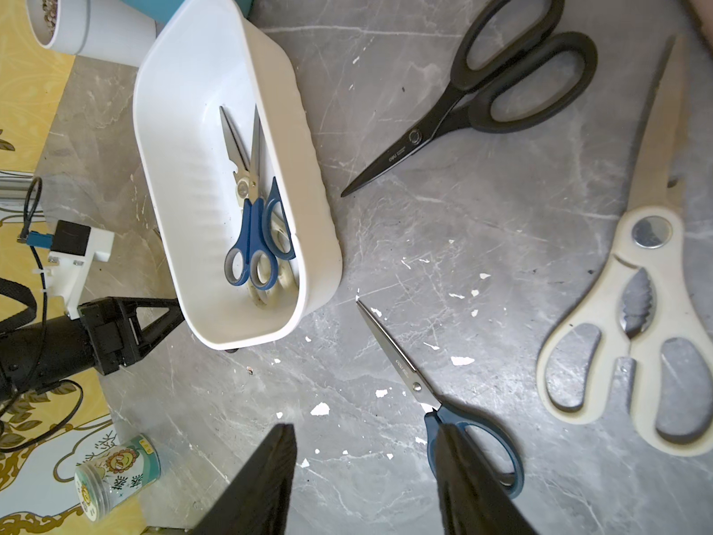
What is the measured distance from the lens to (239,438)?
377mm

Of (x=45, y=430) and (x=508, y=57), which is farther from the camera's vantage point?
(x=45, y=430)

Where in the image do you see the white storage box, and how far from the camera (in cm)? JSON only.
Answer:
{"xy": [200, 194], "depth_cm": 31.3}

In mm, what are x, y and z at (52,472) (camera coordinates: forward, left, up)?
(545, 555, -347)

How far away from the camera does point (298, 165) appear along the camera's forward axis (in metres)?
0.223

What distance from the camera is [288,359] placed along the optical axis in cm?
31.3

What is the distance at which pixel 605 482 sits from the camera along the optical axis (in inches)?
7.30

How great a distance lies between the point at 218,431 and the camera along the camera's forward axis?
1.314ft

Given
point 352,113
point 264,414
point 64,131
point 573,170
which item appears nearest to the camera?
point 573,170

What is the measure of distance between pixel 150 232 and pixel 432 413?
1.389ft

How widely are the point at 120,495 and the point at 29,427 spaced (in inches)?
9.85

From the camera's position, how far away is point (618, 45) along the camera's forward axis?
0.157m

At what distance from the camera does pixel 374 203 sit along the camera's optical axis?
0.240m

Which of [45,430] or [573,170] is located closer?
[573,170]

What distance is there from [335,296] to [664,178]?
0.221 m

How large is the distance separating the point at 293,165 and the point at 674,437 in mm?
276

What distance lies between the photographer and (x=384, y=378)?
0.844 ft

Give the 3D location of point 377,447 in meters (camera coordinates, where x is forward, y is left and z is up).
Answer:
(0.270, -0.019, -0.151)
